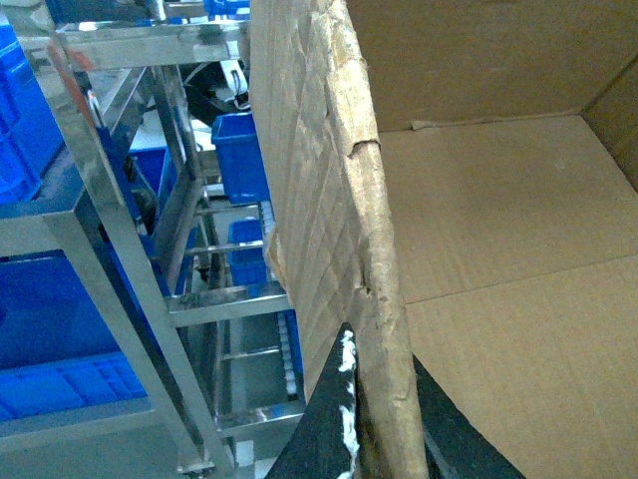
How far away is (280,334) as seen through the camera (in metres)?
1.150

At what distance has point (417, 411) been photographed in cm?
6.6

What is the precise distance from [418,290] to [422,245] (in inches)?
1.41

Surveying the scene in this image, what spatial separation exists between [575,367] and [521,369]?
0.124 feet

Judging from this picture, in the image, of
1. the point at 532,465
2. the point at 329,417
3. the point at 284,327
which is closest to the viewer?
the point at 329,417

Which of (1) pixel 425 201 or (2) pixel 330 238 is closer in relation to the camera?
(2) pixel 330 238

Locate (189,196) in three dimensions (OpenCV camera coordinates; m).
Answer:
(-0.372, -0.140, 1.089)

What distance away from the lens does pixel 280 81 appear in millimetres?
147

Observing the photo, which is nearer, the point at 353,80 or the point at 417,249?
the point at 353,80

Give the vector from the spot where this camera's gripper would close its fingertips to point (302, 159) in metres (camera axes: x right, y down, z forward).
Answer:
(-0.016, -0.050, 0.026)

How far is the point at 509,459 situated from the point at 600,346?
10.4 cm

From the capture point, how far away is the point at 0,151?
0.480m

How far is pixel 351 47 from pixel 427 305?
0.699 ft

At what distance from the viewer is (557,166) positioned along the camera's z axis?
0.345 m

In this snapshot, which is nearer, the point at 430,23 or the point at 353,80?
the point at 353,80

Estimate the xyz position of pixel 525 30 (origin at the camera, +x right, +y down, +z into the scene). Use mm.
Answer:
(137, -150, 274)

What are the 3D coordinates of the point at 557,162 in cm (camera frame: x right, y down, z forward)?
(20.1, -7.4, 34.7)

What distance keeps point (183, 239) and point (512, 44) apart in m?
0.749

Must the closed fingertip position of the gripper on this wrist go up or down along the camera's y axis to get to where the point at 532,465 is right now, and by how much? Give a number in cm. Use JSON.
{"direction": "down", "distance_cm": 10.5}

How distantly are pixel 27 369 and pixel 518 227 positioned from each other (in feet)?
2.673

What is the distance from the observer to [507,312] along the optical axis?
0.274 meters

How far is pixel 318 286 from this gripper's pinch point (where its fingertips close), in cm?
3.2

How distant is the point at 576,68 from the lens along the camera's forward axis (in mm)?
321

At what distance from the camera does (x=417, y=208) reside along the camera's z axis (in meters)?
0.307

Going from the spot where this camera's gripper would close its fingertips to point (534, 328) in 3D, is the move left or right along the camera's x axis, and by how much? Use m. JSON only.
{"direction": "right", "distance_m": 0.132}

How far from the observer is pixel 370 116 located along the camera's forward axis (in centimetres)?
8.2

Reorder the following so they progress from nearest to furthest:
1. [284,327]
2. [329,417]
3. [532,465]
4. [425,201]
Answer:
[329,417] → [532,465] → [425,201] → [284,327]
